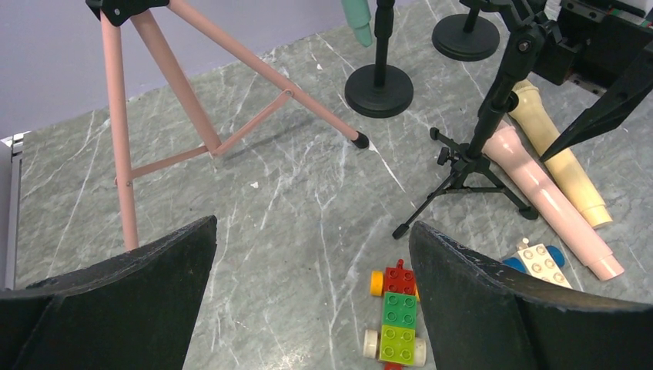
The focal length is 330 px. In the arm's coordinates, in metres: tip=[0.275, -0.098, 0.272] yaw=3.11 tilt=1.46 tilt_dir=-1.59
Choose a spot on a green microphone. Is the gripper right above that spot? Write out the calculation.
Green microphone: at (359, 21)
Where the gripper would land: (334, 330)
Gap right in the picture ≈ 0.039 m
Gap up in the picture ≈ 0.347 m
Picture right, in the arm's axes = (cos(yaw), sin(yaw)) = (cos(3.11), sin(3.11)) = (-1.000, 0.032)
Picture up, in the arm's axes = (-sin(yaw), cos(yaw)) = (-0.032, -1.000)
Move = gap right × picture right + gap up × picture up = 0.039 × (-1.000, 0.032) + 0.347 × (-0.032, -1.000) = (-0.050, -0.346) m
Target = tip + move = (0.275, -0.098) + (-0.050, -0.346) = (0.225, -0.444) m
Distance to move = √((-0.050)² + (-0.346)²) = 0.350 m
Lined up (within 0.02 m)? 0.350 ≥ 0.02, so no
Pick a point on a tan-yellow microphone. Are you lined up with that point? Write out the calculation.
Tan-yellow microphone: at (572, 180)
Where the gripper would land: (334, 330)
Gap right in the picture ≈ 0.300 m
Gap up in the picture ≈ 0.168 m
Picture right, in the arm's axes = (cos(yaw), sin(yaw)) = (cos(3.11), sin(3.11)) = (-1.000, 0.032)
Picture up, in the arm's axes = (-sin(yaw), cos(yaw)) = (-0.032, -1.000)
Move = gap right × picture right + gap up × picture up = 0.300 × (-1.000, 0.032) + 0.168 × (-0.032, -1.000) = (-0.305, -0.158) m
Target = tip + move = (0.275, -0.098) + (-0.305, -0.158) = (-0.030, -0.256) m
Distance to move = √((-0.305)² + (-0.158)²) = 0.343 m
Lined up (within 0.02 m)? 0.343 ≥ 0.02, so no
